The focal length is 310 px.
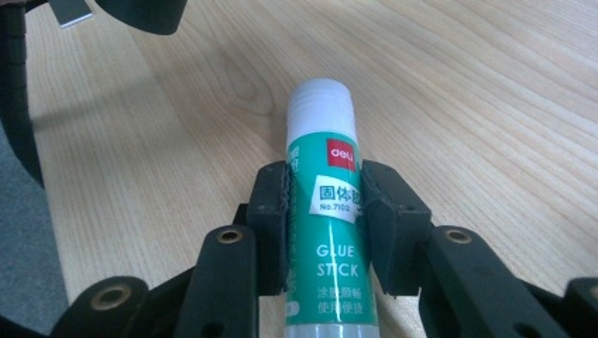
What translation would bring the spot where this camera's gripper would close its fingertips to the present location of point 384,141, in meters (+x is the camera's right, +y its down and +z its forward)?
(0.027, -0.018, 0.014)

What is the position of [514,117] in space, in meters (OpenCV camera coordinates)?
(0.091, -0.021, 0.128)

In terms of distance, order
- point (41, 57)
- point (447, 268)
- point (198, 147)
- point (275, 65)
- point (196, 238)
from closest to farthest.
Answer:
point (447, 268) < point (196, 238) < point (198, 147) < point (275, 65) < point (41, 57)

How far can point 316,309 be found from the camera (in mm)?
70

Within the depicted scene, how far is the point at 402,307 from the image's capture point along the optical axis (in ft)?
0.28

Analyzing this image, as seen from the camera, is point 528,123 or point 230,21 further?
point 230,21

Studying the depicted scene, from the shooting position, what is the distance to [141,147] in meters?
0.14

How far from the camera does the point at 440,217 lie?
108 mm

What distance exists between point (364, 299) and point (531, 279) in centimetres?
6.2

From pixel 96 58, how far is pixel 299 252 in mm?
171

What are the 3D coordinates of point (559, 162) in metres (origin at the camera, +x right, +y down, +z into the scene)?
(0.099, -0.002, 0.115)

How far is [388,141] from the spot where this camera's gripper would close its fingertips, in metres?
0.04

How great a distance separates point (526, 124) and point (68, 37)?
25.1cm

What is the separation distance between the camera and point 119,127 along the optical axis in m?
0.14

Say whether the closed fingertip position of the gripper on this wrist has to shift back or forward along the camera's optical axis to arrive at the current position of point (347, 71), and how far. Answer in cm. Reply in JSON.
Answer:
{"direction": "forward", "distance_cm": 3.8}

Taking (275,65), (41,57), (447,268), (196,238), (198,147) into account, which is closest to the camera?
(447,268)

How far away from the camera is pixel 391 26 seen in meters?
0.17

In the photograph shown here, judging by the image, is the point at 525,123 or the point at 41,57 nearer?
the point at 525,123

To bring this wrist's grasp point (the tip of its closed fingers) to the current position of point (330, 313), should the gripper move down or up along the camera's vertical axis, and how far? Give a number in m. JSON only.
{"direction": "down", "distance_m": 0.026}

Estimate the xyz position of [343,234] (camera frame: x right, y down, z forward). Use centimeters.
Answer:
(1.2, 1.7, 7.9)

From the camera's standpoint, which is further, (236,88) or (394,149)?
(236,88)

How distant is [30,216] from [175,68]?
0.96 m

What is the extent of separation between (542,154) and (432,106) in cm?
4.5

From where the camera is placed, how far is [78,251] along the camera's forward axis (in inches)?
4.39

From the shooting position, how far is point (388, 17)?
0.560 feet

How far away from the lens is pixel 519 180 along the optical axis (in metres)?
0.11

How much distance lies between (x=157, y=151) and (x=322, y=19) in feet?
0.38
